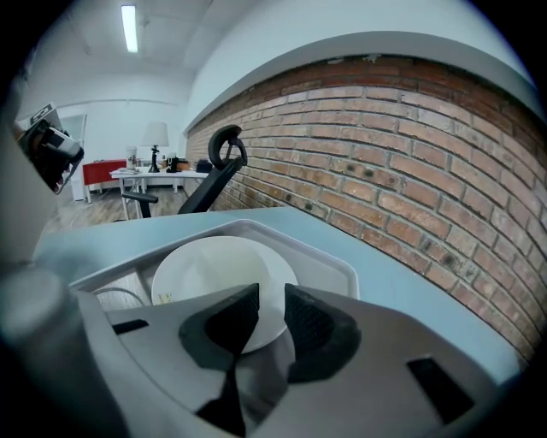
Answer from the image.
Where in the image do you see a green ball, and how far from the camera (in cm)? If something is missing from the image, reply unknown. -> unknown
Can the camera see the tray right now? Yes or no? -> Yes
